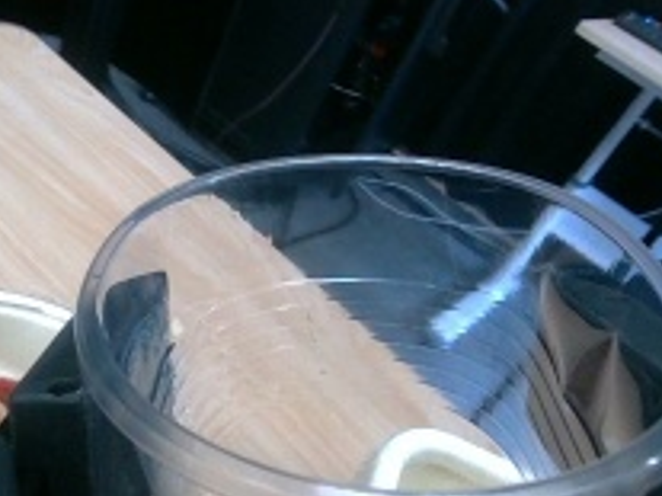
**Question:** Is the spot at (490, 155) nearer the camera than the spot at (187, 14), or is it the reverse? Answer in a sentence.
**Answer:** The nearer one is the spot at (187, 14).

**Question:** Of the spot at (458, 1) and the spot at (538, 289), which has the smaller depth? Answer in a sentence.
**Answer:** The spot at (538, 289) is in front.

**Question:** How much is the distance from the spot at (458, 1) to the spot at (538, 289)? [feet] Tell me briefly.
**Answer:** About 5 feet, straight-line.

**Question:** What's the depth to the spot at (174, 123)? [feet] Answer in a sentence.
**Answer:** The spot at (174, 123) sits about 6 feet away.

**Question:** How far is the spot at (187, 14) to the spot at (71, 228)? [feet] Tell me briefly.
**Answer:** approx 4 feet

